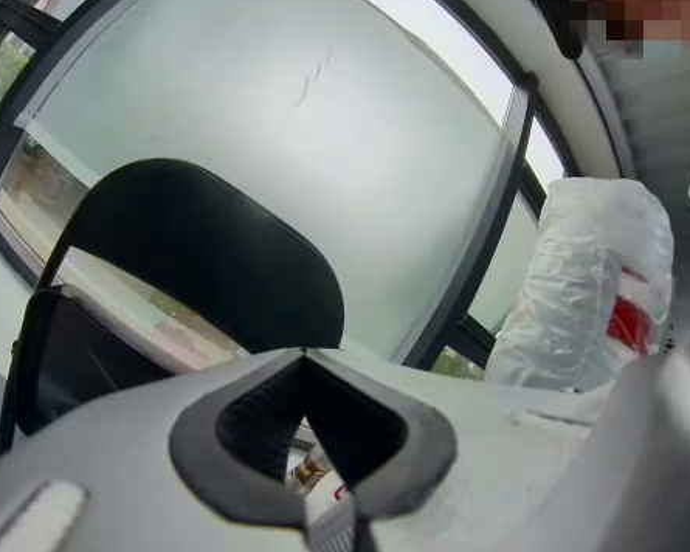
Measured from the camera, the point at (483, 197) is 897 mm away.
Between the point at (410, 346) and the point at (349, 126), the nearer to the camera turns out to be the point at (349, 126).
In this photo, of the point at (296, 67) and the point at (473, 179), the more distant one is the point at (473, 179).
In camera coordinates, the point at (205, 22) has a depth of 396 mm.
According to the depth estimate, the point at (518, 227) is 1078 mm from the camera.
